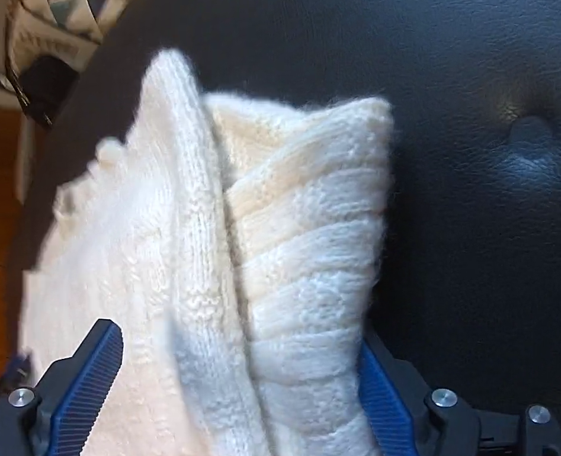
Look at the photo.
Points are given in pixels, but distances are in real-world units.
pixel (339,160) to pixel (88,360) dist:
8.7 cm
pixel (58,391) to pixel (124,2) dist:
88.2 cm
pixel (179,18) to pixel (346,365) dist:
25.8 cm
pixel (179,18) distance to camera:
23.4 cm
